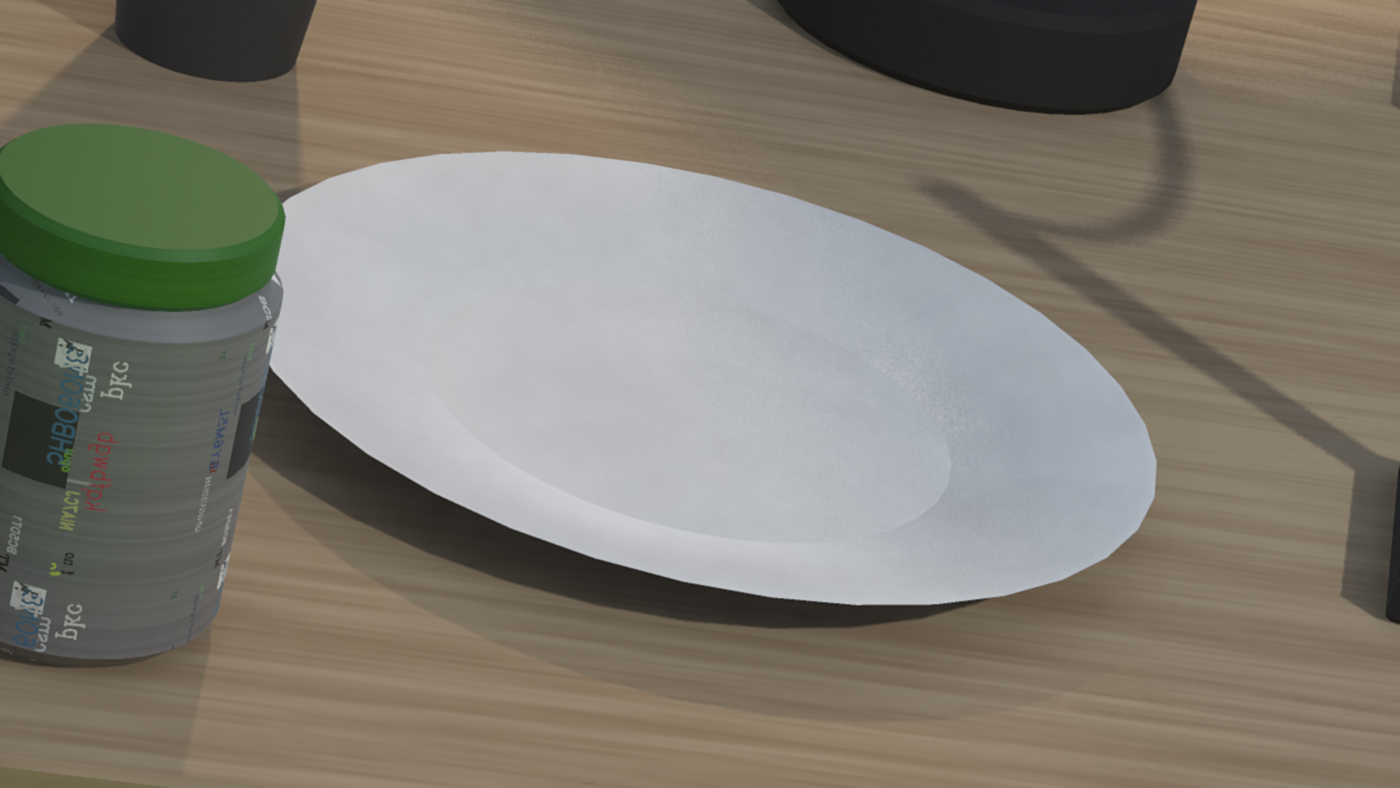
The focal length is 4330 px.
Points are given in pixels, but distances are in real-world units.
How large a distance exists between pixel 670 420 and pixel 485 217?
0.103m

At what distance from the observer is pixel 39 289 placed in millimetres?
925

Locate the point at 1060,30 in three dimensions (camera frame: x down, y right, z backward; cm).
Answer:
(-11.7, 11.6, -138.8)

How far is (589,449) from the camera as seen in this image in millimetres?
1109

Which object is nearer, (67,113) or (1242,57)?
(67,113)

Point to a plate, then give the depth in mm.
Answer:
(704,379), 1161 mm

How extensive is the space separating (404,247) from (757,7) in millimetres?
289

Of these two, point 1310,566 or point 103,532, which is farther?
point 1310,566

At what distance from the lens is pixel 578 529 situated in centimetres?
104.7

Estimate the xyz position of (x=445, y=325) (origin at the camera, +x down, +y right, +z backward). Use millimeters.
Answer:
(-18, -68, -1154)

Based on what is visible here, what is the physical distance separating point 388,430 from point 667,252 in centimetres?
17.0

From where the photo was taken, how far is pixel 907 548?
42.91 inches

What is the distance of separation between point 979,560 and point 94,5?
37.2 centimetres

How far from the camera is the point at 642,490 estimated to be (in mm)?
1095

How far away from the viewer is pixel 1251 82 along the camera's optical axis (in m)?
1.477

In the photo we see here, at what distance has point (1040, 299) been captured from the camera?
127.1 centimetres

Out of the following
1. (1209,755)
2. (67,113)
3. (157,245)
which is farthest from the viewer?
(67,113)

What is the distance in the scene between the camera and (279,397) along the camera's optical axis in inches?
43.47
